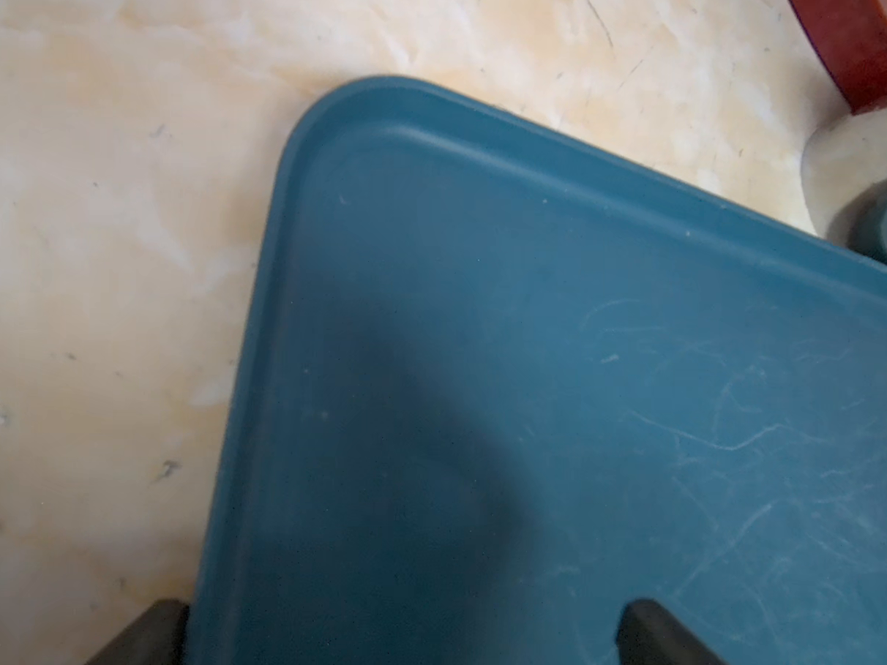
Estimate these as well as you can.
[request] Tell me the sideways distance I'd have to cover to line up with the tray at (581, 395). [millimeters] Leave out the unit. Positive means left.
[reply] -49
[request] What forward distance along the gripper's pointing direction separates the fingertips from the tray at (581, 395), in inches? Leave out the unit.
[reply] 2.1
